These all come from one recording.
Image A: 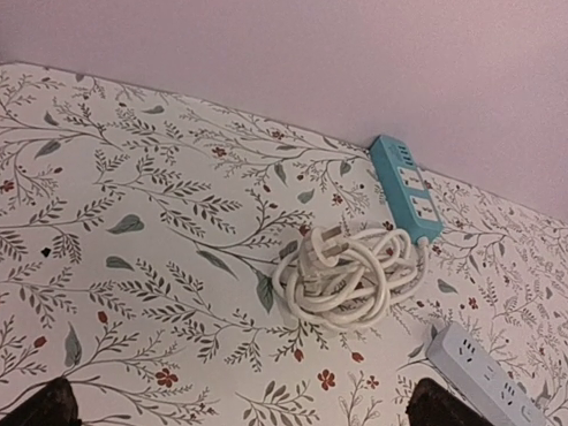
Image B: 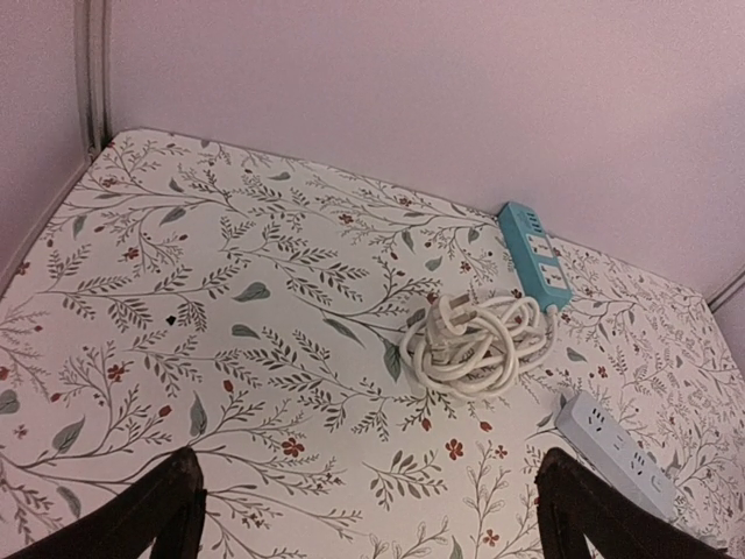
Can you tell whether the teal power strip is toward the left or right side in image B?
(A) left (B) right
B
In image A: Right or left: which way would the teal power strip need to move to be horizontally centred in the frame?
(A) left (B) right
A
